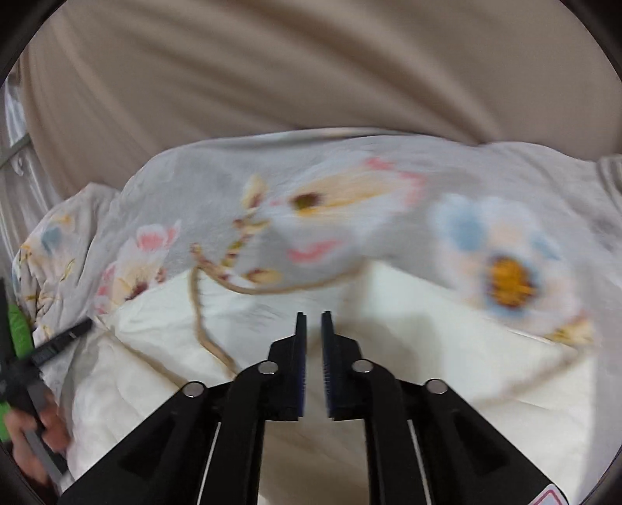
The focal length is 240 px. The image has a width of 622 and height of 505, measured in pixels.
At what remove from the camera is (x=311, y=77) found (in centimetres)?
22.7

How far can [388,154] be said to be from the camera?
0.868 feet

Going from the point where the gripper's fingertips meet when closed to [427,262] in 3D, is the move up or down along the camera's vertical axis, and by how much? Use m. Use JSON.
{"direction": "up", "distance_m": 0.033}

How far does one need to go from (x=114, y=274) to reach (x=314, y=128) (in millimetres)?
371

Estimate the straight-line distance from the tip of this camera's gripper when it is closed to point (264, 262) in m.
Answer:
0.107

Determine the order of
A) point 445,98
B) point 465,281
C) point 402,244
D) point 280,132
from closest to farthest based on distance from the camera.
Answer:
point 465,281
point 402,244
point 445,98
point 280,132

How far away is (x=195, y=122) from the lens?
0.985 feet

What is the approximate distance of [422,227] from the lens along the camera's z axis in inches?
7.33

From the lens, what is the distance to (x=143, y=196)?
12.74 inches

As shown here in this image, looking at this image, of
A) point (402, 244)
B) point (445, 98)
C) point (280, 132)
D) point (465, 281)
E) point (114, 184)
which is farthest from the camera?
point (114, 184)

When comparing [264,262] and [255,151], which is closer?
[264,262]

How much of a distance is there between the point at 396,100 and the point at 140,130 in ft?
1.390

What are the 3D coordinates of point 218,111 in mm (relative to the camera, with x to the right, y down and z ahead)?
(-139, -214, 282)

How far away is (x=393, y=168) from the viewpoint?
24.4cm

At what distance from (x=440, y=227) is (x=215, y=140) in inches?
13.70

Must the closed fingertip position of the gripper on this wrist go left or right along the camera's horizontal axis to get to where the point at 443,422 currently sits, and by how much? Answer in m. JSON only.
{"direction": "right", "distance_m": 0.036}

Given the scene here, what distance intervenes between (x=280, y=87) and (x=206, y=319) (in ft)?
0.919

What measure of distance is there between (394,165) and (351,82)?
11.6 cm

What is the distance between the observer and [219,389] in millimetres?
69

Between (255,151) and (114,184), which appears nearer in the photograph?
(255,151)

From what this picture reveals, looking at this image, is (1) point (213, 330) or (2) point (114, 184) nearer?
(1) point (213, 330)

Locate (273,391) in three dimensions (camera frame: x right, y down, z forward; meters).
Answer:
(-0.014, 0.045, 0.071)

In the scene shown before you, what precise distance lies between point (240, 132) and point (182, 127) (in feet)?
0.353

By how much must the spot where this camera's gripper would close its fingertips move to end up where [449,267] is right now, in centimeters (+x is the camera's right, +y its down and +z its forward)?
(10.6, -2.9, 3.8)

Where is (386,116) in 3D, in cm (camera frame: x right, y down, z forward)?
(9.4, -18.4, 26.2)

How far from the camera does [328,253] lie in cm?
20.2

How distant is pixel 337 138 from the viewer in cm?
29.7
